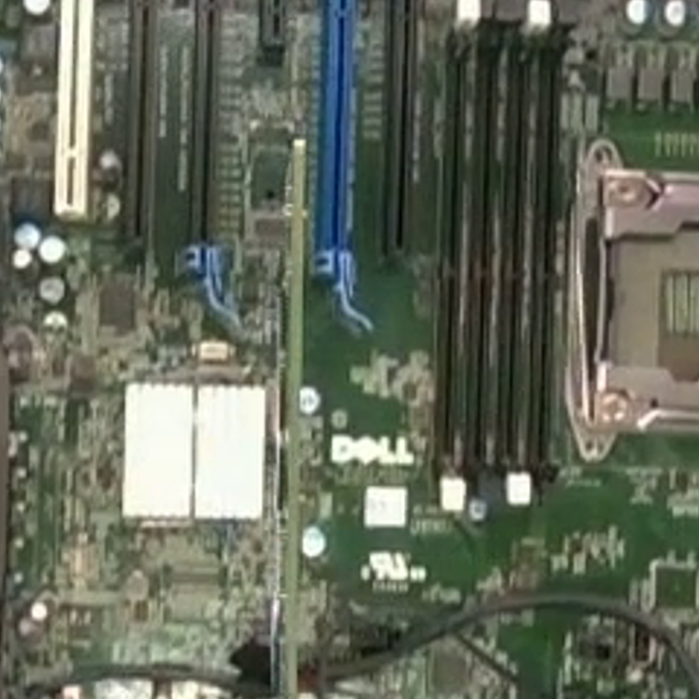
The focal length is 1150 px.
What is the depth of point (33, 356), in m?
0.366
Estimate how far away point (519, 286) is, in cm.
37.0
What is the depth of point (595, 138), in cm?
37.3
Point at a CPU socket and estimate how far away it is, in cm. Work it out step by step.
Pixel: (685, 339)
Edges: (688, 173), (688, 432)
Size in the image = 432 − 173 = 259 px
Actual size ≈ 8.4 cm
Distance from the camera = focal length × actual size / size in the image = 1150 × 8.4 / 259 = 37.3 cm
